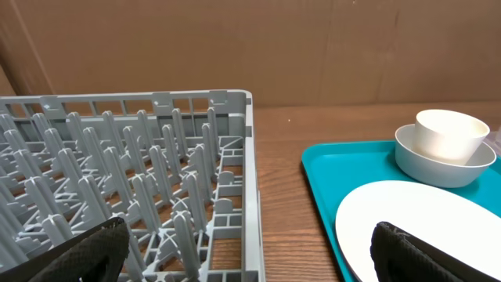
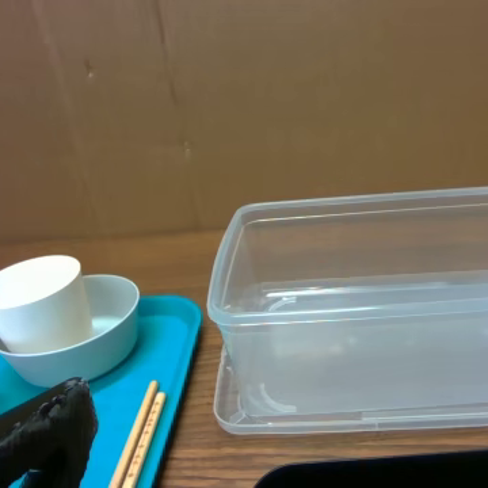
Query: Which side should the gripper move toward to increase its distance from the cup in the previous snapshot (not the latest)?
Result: left
